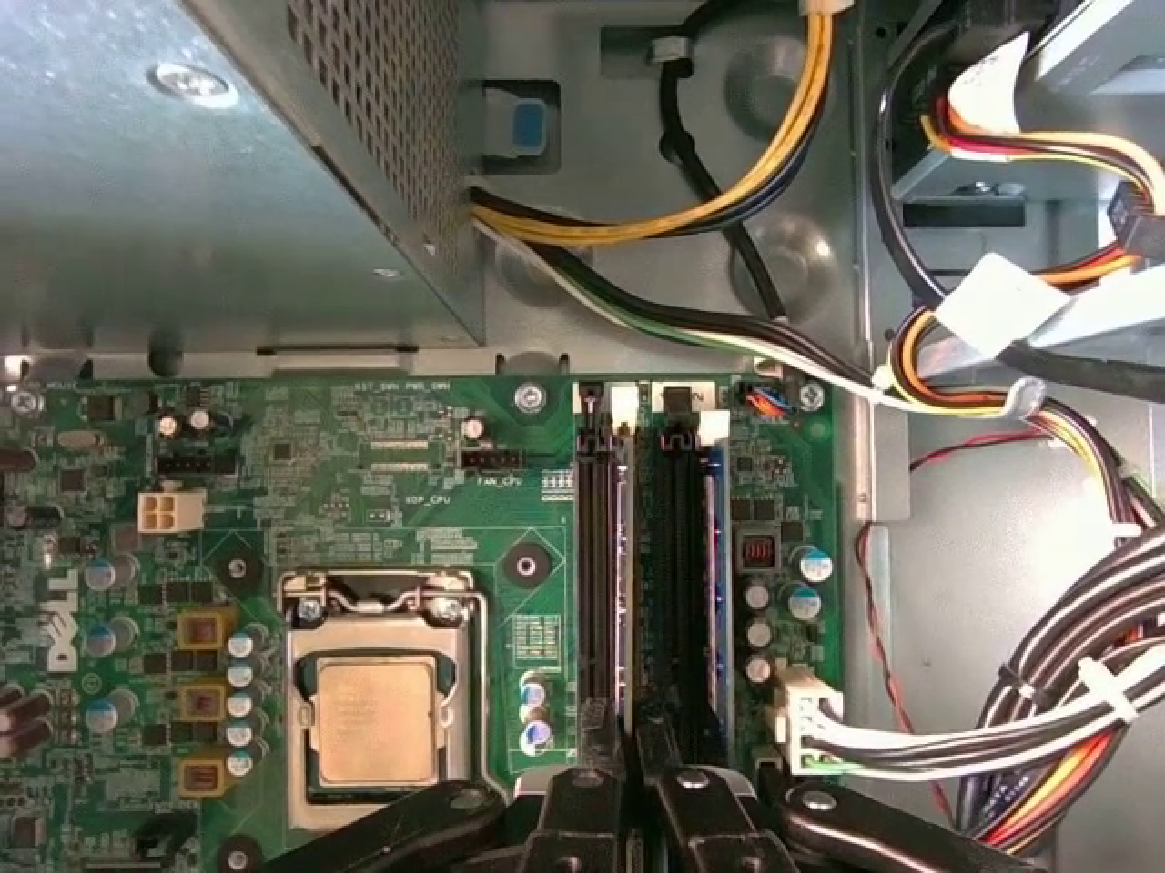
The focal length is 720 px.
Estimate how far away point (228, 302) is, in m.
0.143
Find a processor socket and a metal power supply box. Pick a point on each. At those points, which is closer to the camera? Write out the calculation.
Processor socket: pixel (375, 719), depth ~ 18.1 cm
Metal power supply box: pixel (221, 162), depth ~ 7.6 cm
Comparison: 7.6 < 18.1
Closer to the camera: metal power supply box
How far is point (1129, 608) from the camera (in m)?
0.132
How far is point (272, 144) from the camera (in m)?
0.072
